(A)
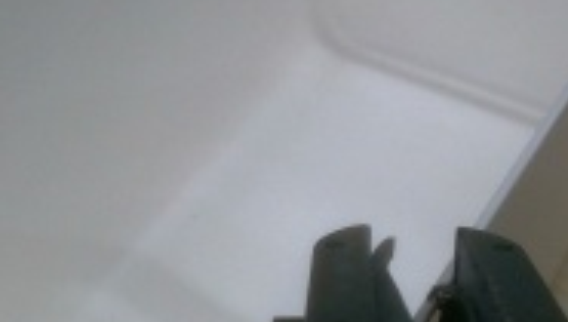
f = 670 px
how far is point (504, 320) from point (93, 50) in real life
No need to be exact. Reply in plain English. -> Around 0.22 metres, point to point.
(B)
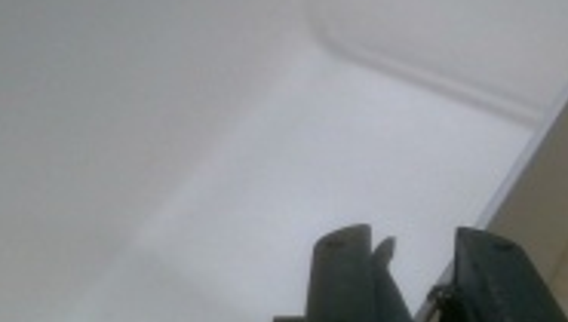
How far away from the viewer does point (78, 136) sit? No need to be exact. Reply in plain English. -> Depth: 0.27 metres.
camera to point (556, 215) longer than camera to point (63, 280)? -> No
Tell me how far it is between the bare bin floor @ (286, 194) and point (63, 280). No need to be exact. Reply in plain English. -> Best guess: 0.10 metres.
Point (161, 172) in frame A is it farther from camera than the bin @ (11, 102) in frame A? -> Yes
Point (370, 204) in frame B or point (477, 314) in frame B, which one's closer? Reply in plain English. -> Point (477, 314) in frame B is closer to the camera.
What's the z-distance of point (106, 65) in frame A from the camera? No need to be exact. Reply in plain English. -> It's 0.27 metres away.
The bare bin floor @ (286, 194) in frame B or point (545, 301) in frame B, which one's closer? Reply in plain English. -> Point (545, 301) in frame B, by the look of it.
